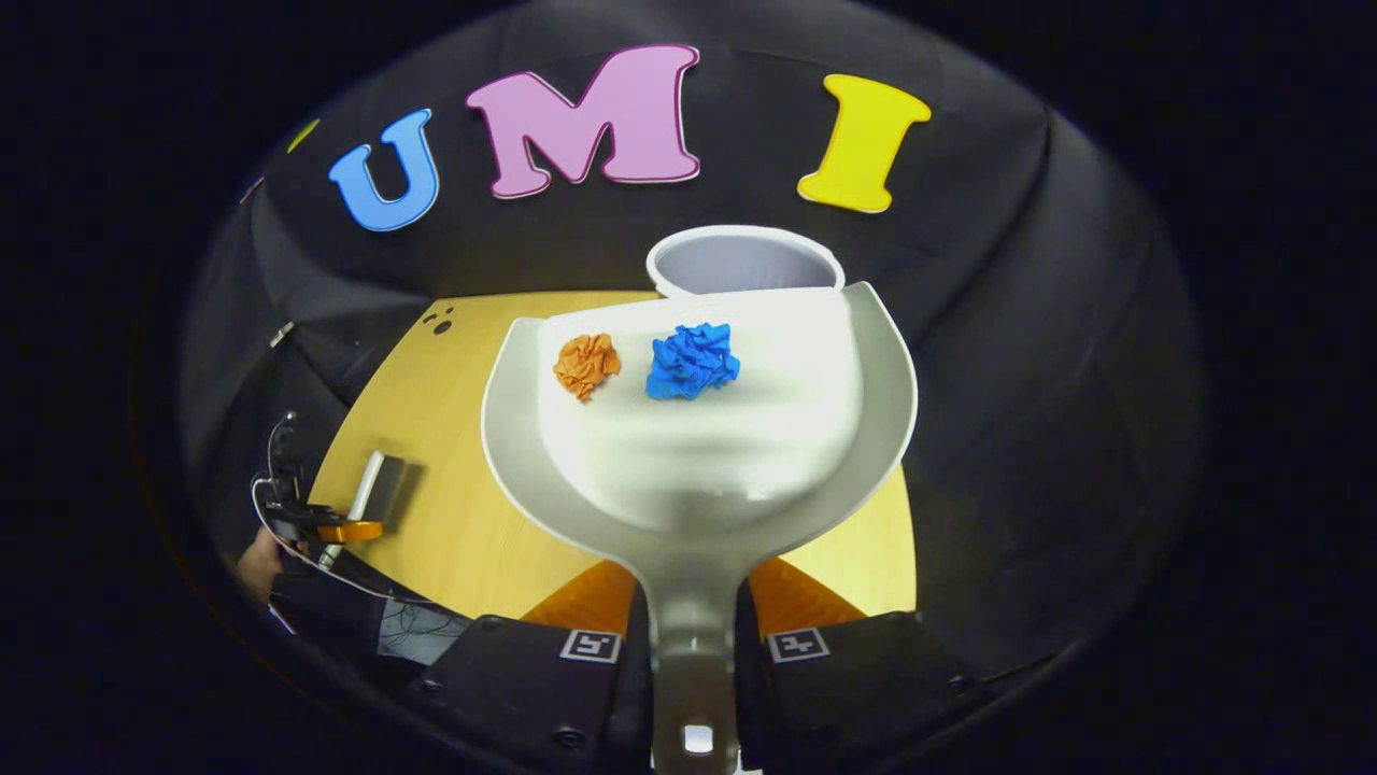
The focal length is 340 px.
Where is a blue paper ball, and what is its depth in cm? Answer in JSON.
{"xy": [693, 361], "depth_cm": 16.8}
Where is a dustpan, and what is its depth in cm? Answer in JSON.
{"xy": [699, 474], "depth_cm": 15.2}
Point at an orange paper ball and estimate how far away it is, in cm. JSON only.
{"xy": [585, 364], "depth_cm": 17.7}
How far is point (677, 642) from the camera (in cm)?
7.8
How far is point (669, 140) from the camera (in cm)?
28.9
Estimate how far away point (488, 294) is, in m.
0.562
